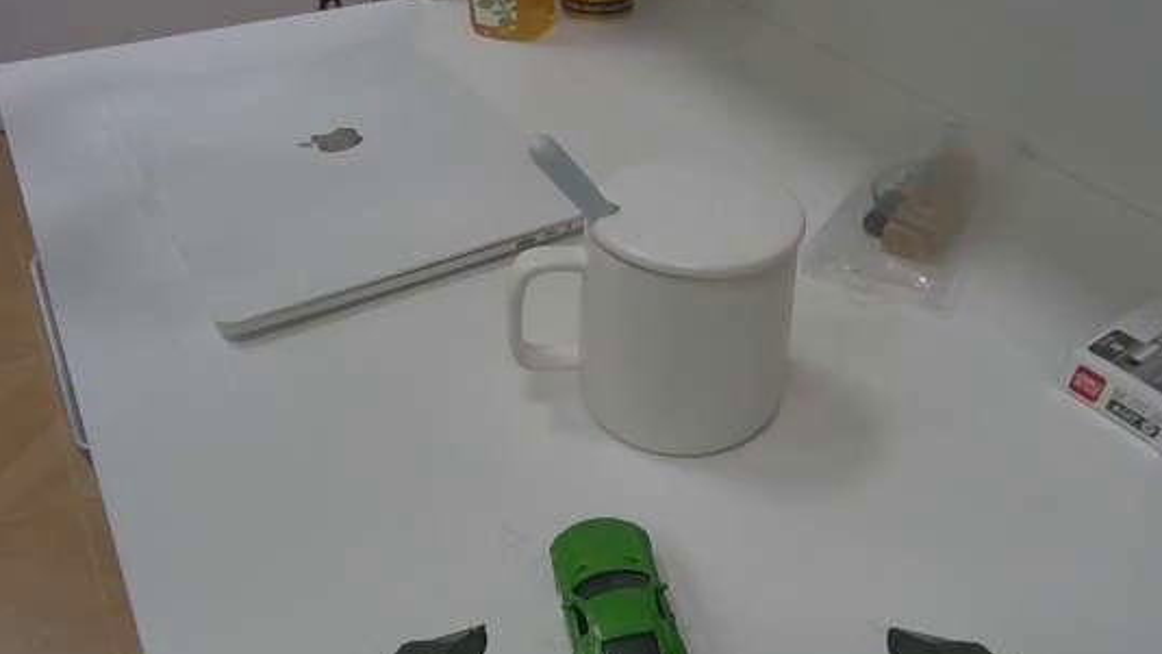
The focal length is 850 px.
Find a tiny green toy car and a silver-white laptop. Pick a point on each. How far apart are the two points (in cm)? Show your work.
Tiny green toy car: at (620, 613), depth: about 28.2 cm
Silver-white laptop: at (357, 183), depth: about 50.0 cm
Gap in the image plane: about 26.8 cm
Depth gap = 50.0 - 28.2 = 21.8 cm
Total distance = sqrt(gap in the image plane^2 + depth gap^2) = sqrt(26.8^2 + 21.8^2) = 34.5 cm
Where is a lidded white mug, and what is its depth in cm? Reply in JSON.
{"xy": [691, 311], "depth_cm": 31.5}
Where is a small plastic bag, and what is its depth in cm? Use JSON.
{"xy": [919, 216], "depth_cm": 48.3}
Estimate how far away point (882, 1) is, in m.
0.633
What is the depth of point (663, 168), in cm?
34.8
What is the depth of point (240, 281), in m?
0.429
